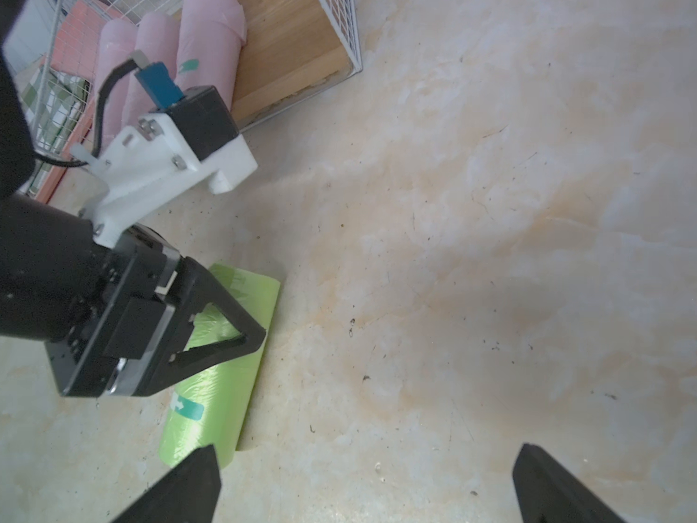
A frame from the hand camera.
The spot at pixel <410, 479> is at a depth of 7 inches.
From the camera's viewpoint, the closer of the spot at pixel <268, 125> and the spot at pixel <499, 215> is the spot at pixel <499, 215>.
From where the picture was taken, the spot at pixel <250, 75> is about 12 inches away.
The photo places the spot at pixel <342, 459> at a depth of 8 inches.
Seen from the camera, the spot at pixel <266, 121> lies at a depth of 12 inches.
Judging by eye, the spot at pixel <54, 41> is 20 inches from the camera.
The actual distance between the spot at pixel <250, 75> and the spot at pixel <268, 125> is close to 2 inches.
